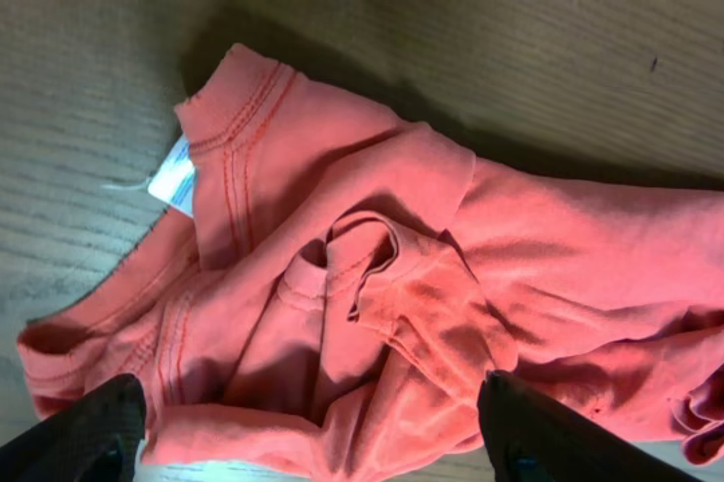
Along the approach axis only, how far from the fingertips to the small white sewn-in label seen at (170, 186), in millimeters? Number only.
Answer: 91
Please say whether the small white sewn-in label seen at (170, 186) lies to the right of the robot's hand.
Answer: No.
